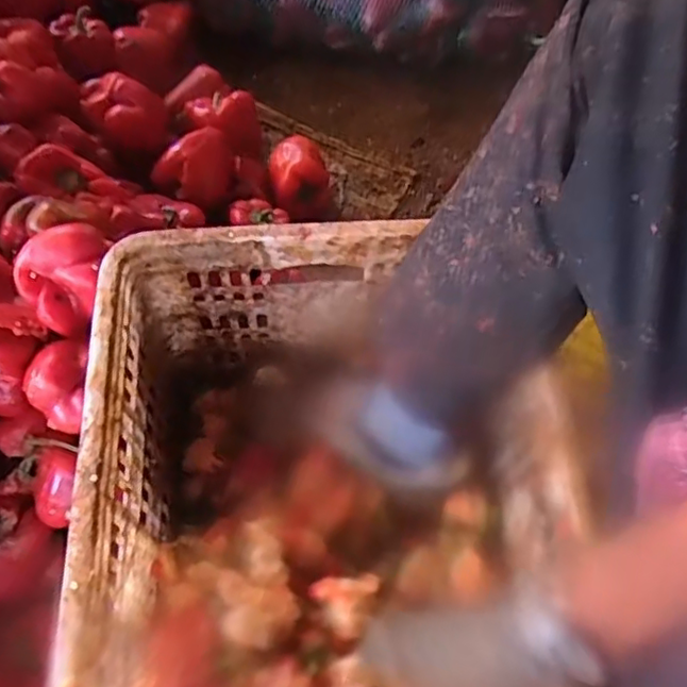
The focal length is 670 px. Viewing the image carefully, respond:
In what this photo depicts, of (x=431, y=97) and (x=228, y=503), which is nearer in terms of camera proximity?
(x=228, y=503)

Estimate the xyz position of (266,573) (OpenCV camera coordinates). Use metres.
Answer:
(-0.061, 0.181, 0.528)

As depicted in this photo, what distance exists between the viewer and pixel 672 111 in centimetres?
32.9

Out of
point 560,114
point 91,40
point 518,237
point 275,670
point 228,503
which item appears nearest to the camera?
point 560,114

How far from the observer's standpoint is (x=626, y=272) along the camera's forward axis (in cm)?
35.2

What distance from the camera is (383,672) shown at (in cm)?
33.1

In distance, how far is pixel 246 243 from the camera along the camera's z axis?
0.551 meters

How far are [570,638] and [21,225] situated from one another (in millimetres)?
543

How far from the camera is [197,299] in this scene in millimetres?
614

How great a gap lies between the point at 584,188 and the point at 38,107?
71.4cm

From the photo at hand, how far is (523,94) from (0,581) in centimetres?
55.4

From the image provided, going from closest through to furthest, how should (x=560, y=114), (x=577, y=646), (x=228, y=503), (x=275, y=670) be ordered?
(x=577, y=646) → (x=560, y=114) → (x=275, y=670) → (x=228, y=503)

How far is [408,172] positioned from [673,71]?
0.547 metres

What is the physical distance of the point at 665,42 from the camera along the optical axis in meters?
0.330

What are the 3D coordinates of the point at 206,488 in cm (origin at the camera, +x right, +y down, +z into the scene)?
(-13.5, 14.3, 66.3)

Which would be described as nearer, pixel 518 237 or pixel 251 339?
pixel 518 237

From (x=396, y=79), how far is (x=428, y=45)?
0.060 m

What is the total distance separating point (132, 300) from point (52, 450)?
145mm

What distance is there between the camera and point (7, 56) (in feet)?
2.596

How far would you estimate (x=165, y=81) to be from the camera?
89.4cm

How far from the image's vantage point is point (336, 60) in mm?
897

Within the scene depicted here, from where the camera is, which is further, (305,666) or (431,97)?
(431,97)

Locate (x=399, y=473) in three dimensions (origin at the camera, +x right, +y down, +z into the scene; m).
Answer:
(0.048, 0.111, 0.573)
